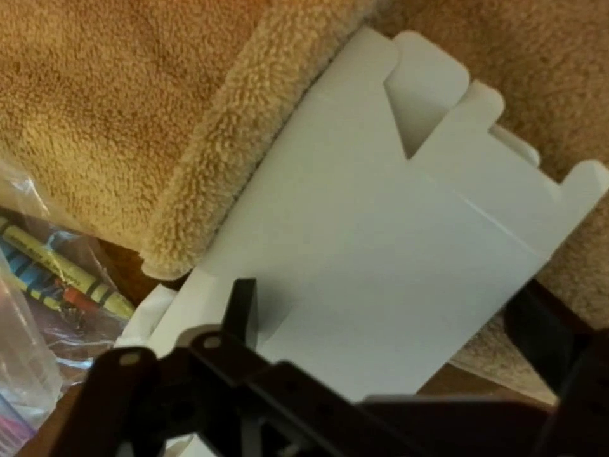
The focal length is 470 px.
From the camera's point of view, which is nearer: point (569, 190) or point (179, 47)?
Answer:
Point (569, 190).
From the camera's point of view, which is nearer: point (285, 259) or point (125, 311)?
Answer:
Point (285, 259).
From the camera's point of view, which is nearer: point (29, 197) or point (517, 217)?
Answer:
Point (517, 217).
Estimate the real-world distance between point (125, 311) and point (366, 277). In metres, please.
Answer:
Approximately 0.11 m.
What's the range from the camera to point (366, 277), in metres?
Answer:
Approximately 0.14 m.
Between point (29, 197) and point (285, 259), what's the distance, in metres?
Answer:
Approximately 0.12 m.
